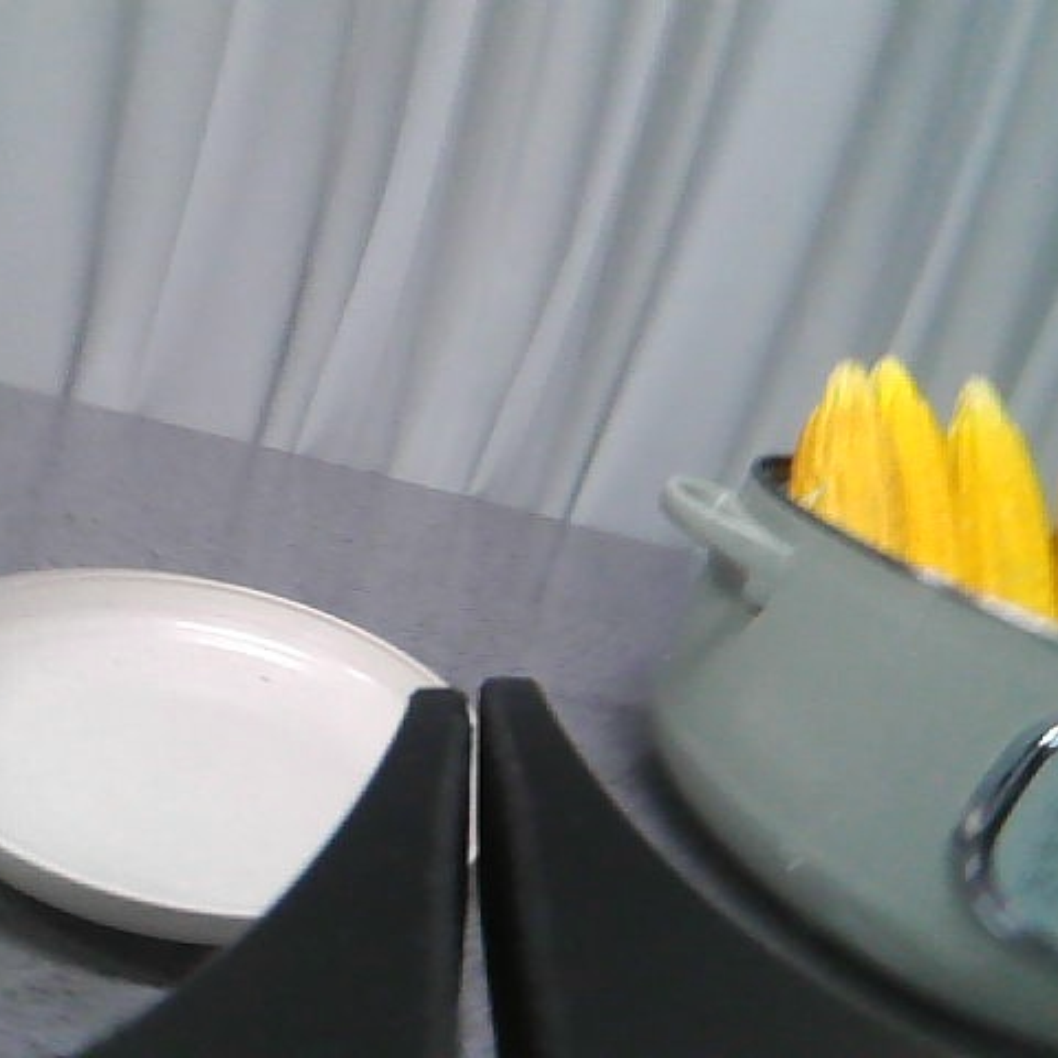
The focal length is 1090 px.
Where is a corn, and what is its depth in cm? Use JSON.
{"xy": [1001, 508], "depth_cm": 50.0}
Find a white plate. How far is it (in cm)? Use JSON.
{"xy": [144, 748], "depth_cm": 36.1}
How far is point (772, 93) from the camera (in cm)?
76.5
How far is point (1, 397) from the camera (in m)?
0.703
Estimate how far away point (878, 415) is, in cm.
48.8
